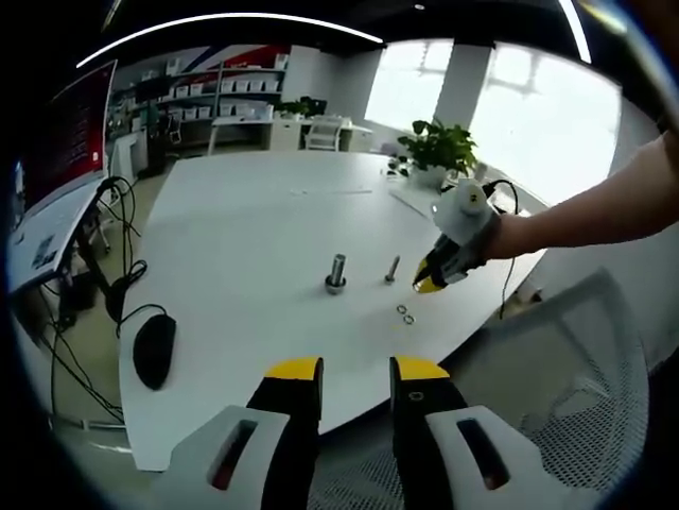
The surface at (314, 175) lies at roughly 81.7 cm from the camera.
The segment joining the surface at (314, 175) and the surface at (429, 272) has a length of 63.8 cm.
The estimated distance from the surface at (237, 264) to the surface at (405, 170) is 83.0 cm.
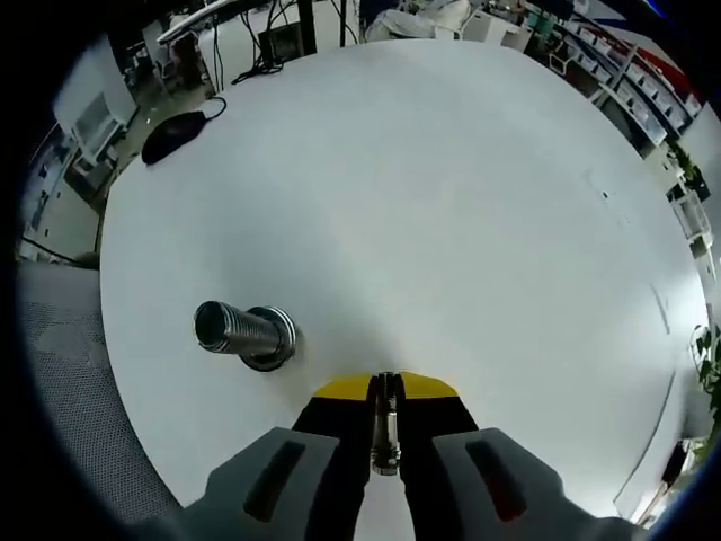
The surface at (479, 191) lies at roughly 17.6 cm from the camera.
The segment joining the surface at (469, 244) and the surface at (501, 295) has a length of 4.3 cm.
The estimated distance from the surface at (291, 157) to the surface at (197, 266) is 12.1 cm.
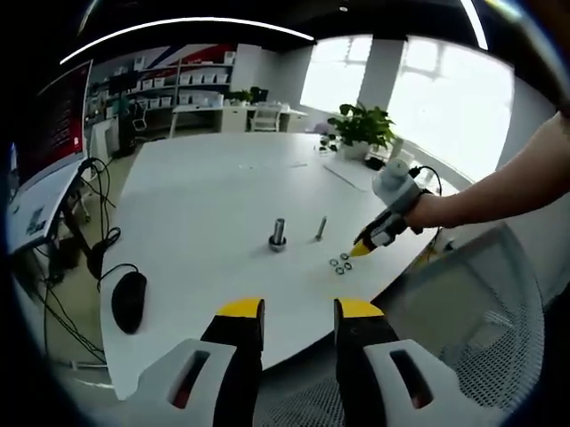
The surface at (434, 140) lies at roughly 190.4 cm from the camera.
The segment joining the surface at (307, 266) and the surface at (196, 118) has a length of 547.9 cm.
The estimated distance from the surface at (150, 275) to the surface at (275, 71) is 637.4 cm.
